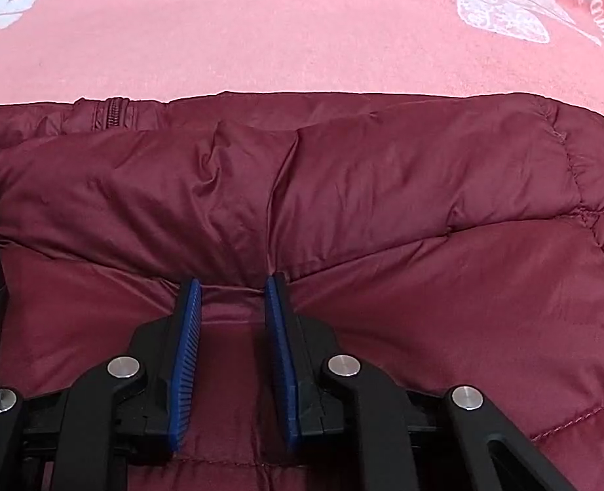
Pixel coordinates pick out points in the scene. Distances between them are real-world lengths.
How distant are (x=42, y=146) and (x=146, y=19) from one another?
0.234 m

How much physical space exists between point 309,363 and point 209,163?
0.071m

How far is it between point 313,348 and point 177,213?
59mm

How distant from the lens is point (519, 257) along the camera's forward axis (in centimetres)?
11.0

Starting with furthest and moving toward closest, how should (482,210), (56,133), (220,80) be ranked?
(220,80)
(56,133)
(482,210)

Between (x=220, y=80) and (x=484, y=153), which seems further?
(x=220, y=80)

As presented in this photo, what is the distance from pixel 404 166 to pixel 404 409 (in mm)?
74

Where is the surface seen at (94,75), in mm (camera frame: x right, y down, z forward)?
(-145, -119, 243)

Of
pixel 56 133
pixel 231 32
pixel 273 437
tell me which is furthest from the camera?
pixel 231 32

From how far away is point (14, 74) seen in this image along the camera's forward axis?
0.244 m

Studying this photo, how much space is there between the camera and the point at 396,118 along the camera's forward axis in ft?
0.443

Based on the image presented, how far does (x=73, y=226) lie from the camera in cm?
11.7

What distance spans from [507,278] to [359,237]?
0.046 m

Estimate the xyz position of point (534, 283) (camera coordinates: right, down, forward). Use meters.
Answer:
(0.068, 0.013, 0.104)

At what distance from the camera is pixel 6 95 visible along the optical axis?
226mm

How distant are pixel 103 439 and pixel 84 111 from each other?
13.9cm

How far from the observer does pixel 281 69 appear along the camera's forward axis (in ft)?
0.816

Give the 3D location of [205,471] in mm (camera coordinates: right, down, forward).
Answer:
(-21, 56, 86)

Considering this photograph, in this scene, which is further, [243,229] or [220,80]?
[220,80]

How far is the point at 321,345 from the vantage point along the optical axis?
0.292 ft

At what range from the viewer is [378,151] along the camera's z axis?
0.414 ft

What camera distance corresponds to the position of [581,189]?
0.124 m

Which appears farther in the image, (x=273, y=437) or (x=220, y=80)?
(x=220, y=80)
